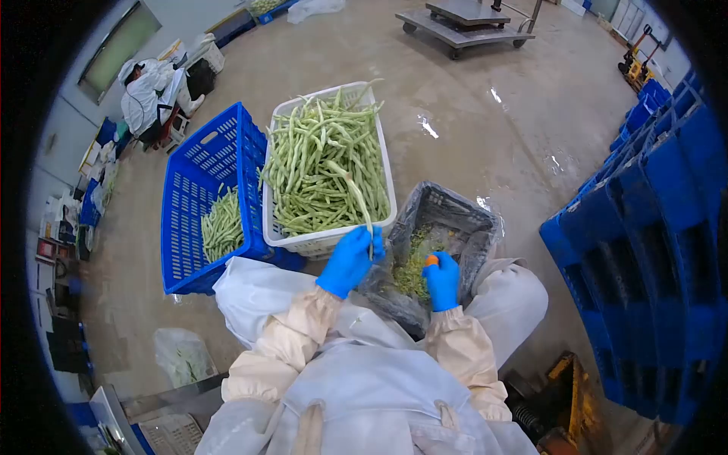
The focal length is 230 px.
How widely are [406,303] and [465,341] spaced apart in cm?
34.7

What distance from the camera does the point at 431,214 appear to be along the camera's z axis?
31.02 inches

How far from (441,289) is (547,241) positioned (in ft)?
1.972

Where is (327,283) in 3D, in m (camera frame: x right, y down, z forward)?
(-0.090, 0.067, 0.373)

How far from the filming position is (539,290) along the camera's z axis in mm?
362

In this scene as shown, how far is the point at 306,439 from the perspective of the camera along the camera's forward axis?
0.152m

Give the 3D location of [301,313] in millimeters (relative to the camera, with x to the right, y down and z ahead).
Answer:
(-127, 111, 341)

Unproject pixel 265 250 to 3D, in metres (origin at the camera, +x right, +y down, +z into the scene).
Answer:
(-0.331, 0.021, 0.605)

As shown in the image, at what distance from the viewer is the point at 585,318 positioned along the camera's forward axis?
0.621 meters

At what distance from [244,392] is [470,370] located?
35.6 centimetres

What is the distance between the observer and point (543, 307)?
0.349 m

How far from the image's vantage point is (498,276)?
0.442m

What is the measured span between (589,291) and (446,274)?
0.661 meters

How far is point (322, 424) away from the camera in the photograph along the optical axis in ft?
0.561

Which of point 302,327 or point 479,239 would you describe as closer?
point 302,327

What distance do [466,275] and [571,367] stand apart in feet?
1.806

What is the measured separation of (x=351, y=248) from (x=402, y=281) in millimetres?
434

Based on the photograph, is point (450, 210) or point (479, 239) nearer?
point (479, 239)

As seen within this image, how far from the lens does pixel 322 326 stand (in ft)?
1.174

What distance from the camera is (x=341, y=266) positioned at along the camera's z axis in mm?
379
